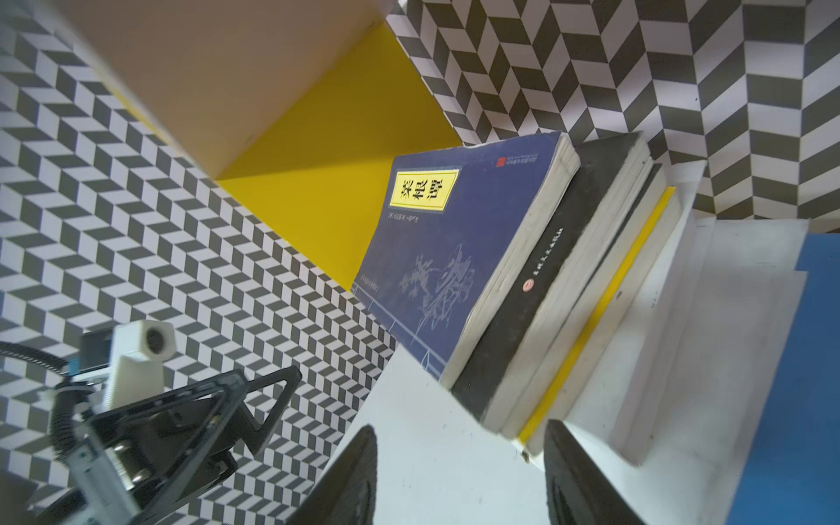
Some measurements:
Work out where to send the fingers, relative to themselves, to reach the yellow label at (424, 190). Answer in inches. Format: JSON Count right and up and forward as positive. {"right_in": -0.1, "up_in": 1.2, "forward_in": 7.5}
